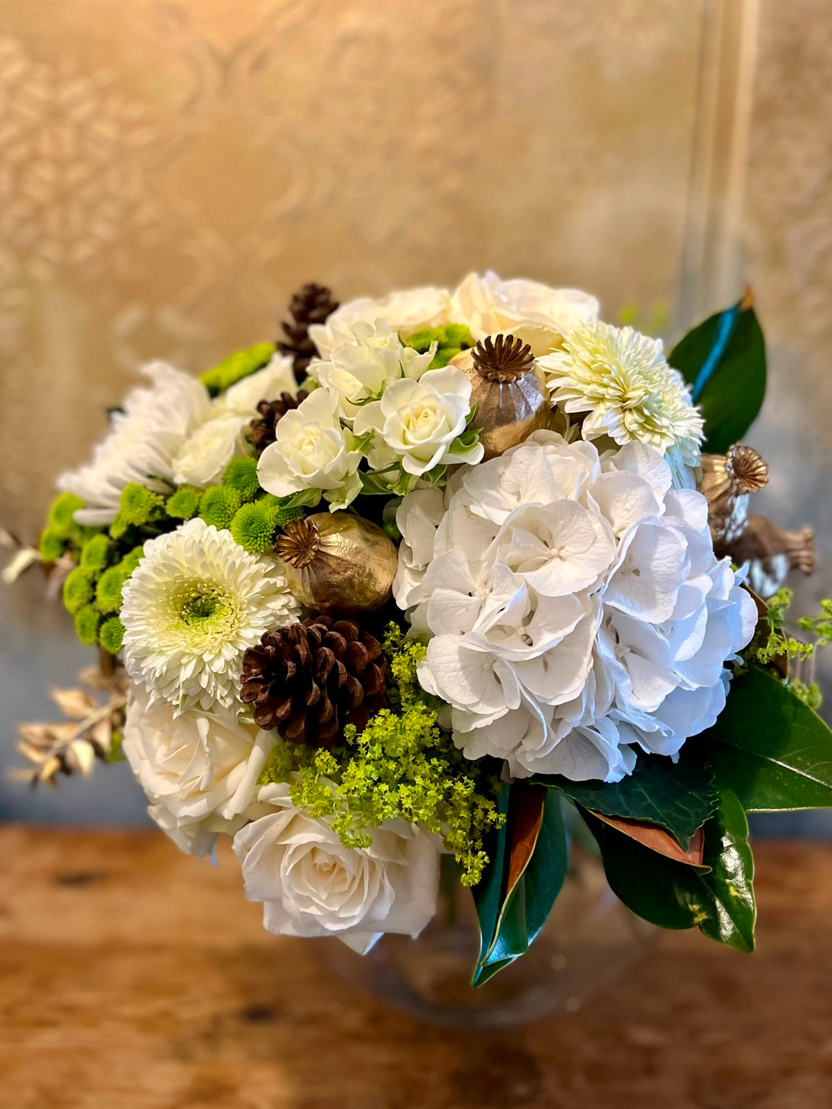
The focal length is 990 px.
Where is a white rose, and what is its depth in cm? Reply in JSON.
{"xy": [335, 876], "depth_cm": 34.5}
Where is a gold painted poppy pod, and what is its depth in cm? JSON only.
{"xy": [505, 391], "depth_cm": 32.9}
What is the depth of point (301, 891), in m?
0.34
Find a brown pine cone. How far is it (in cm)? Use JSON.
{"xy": [314, 680], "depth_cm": 31.9}
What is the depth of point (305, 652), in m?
0.32
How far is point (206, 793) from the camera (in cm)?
34.8
